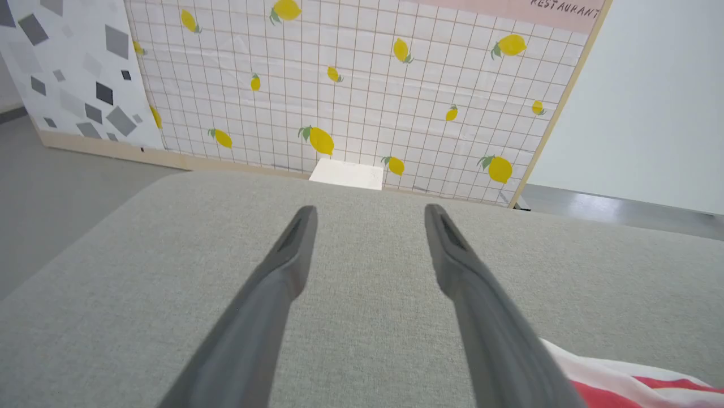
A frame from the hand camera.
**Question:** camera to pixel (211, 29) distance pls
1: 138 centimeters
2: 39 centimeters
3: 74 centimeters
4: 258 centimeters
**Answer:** 3

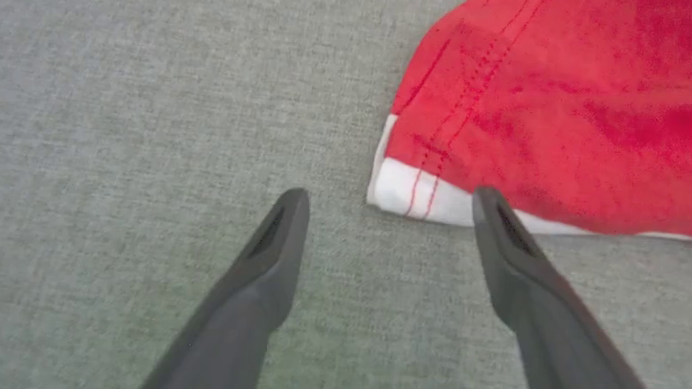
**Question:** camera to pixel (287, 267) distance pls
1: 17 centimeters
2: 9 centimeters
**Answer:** 2

